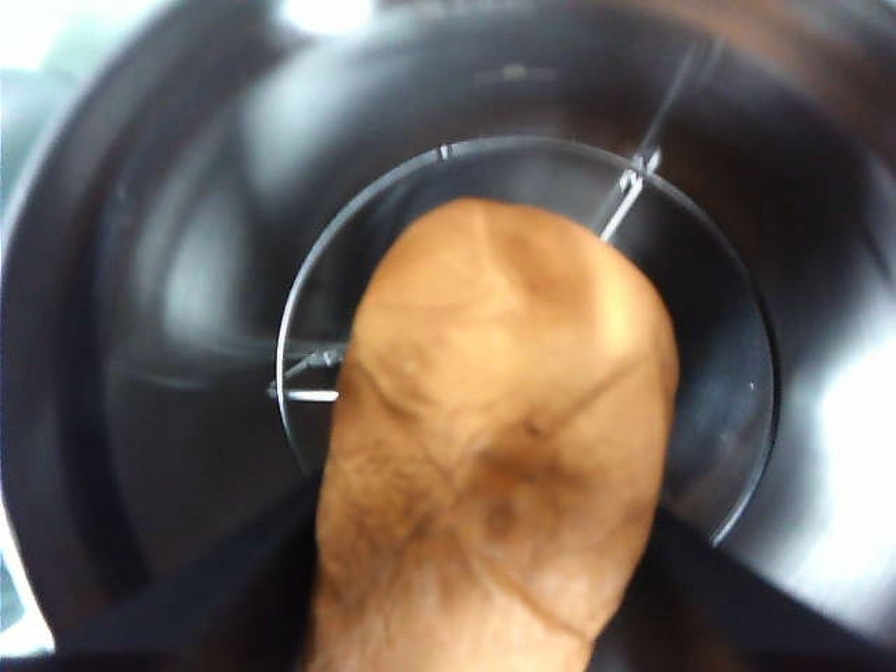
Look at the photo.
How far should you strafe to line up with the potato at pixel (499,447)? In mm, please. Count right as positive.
4
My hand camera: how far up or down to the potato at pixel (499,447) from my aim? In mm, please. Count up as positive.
27
